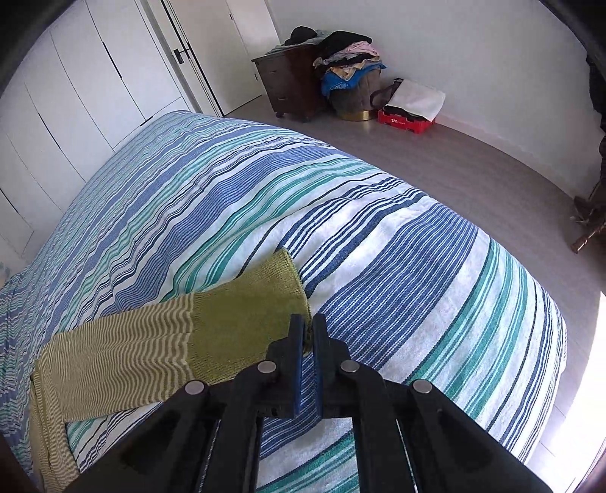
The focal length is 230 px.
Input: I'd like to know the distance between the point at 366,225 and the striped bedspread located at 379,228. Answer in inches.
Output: About 0.4 in.
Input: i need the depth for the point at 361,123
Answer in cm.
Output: It's roughly 129.6 cm from the lens.
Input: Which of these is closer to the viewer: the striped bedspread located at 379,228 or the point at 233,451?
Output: The point at 233,451 is nearer the lens.
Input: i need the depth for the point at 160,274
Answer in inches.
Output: I'd say 8.9 in.
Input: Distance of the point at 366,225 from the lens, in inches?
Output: The depth is 7.0 in.
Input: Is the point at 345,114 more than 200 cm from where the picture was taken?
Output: no
